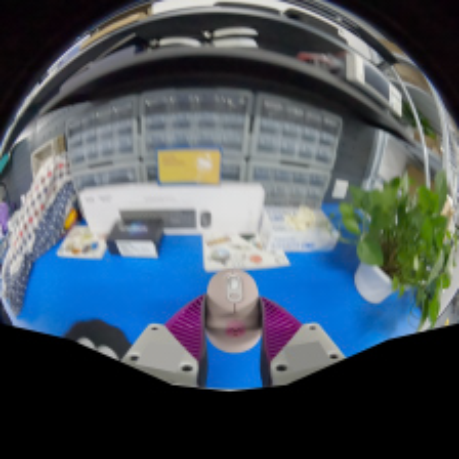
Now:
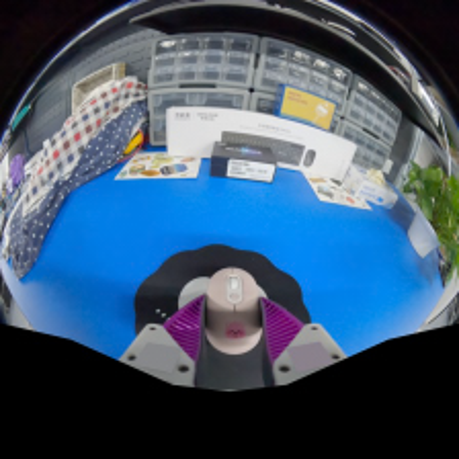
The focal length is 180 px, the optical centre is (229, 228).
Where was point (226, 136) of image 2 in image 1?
[122, 213]
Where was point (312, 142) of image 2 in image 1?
[203, 203]
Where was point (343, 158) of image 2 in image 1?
[249, 209]
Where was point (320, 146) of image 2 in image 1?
[214, 204]
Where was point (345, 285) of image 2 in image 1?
hidden
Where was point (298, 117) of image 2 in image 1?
[179, 182]
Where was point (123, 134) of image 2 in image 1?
[59, 216]
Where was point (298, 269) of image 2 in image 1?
hidden
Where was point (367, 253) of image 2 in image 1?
hidden
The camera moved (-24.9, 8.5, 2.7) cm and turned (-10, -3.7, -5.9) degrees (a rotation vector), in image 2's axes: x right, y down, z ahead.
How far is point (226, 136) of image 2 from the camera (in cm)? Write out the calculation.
Same point in image 1: (122, 213)
Lens distortion: too large to triangulate
Estimated depth ~ 40.8 cm
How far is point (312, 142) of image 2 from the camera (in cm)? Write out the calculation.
Same point in image 1: (203, 203)
Lens distortion: too large to triangulate
Estimated depth ~ 40.4 cm
